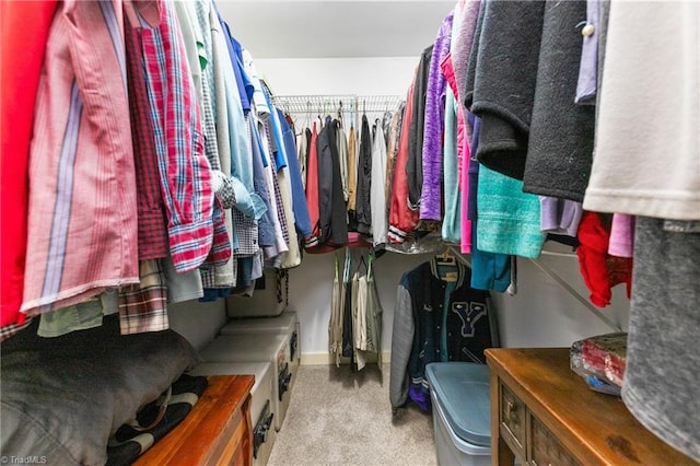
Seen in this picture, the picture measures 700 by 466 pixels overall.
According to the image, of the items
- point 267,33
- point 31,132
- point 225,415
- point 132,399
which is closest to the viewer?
point 31,132

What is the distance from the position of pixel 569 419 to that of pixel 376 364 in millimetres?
1573

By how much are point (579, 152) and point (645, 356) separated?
223mm

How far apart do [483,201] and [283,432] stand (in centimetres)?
146

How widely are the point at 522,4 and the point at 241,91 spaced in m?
0.66

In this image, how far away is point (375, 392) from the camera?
166 centimetres

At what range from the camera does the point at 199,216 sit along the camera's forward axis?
442 mm

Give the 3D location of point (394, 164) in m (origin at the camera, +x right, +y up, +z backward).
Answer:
(0.22, 0.34, -1.34)

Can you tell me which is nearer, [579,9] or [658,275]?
[658,275]

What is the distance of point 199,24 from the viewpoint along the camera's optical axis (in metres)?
0.59

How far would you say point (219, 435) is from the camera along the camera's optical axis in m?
0.63

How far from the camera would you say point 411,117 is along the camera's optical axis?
41.3 inches

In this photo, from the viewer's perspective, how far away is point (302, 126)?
1.89m

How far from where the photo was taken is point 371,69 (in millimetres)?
1871

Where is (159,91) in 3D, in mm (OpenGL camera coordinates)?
(-294, 218, -415)

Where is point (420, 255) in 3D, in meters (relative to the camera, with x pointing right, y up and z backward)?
(0.53, -0.17, -2.02)

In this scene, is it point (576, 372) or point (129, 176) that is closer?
point (129, 176)

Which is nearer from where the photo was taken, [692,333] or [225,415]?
[692,333]

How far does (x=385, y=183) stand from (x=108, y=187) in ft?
4.21

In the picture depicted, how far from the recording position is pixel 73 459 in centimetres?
45

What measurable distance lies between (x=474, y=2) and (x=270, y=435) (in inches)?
64.4

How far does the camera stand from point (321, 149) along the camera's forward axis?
154cm

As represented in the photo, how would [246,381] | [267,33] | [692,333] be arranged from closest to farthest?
[692,333] → [246,381] → [267,33]
